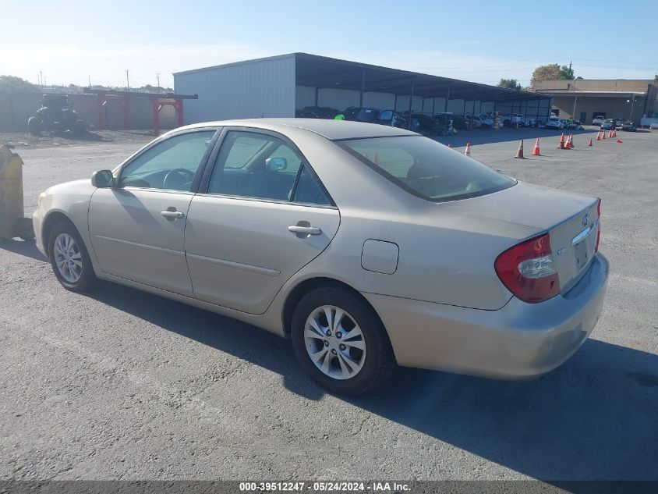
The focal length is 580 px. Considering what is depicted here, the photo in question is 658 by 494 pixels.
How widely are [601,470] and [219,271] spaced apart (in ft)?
8.26

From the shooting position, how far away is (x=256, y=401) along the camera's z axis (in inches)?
136

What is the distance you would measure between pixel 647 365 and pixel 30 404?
399 centimetres

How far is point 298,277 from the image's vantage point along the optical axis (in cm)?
349

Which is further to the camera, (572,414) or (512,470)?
(572,414)

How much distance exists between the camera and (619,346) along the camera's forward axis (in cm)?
430

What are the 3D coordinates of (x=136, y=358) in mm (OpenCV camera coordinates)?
(-1330, 768, 3980)

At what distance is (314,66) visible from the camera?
34718 millimetres

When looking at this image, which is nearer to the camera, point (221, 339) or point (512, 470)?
point (512, 470)

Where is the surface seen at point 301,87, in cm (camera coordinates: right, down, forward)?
(-211, -1213, 4403)

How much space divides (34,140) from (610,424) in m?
30.7

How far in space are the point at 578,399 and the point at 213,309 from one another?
8.08 ft

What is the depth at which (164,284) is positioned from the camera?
4.34 m

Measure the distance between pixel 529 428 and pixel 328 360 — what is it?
1203 mm

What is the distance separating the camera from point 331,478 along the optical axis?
2764mm

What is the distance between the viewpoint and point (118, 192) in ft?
15.3

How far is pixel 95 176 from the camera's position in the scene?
4.69 meters

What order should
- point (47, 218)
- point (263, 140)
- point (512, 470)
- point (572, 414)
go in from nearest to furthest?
point (512, 470), point (572, 414), point (263, 140), point (47, 218)

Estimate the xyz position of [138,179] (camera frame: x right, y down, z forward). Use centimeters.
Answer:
(-154, -54, 465)

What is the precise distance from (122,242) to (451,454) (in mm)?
2977

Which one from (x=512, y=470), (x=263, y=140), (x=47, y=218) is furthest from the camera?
(x=47, y=218)

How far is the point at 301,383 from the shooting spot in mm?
3689

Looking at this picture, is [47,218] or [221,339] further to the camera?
[47,218]
